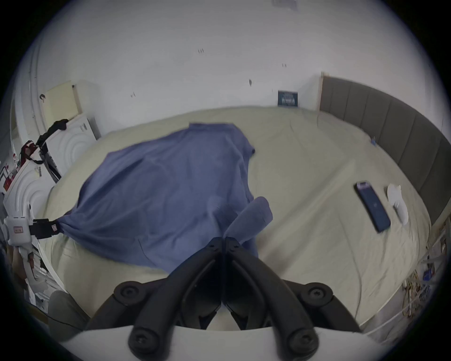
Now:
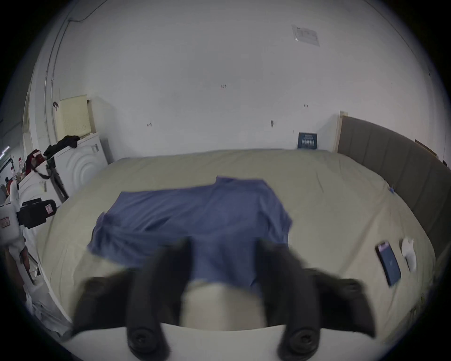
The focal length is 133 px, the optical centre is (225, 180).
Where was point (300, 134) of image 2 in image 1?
[279, 92]
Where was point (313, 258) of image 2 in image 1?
[275, 179]
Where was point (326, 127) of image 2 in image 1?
[307, 86]
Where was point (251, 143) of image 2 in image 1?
[231, 102]
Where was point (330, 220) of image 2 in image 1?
[297, 152]
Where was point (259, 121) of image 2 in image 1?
[237, 81]
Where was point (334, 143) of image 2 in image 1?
[316, 102]
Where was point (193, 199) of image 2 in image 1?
[167, 142]
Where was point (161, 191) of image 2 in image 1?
[141, 144]
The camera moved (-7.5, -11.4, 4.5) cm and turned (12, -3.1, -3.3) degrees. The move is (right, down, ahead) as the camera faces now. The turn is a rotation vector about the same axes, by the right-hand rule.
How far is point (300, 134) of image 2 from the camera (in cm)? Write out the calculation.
In image 1: (279, 92)
Lens distortion: too large to triangulate
Depth by eye ≈ 89.9 cm
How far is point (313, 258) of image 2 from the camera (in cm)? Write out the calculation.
In image 1: (275, 179)
Lens distortion: too large to triangulate
Depth by eye ≈ 22.9 cm
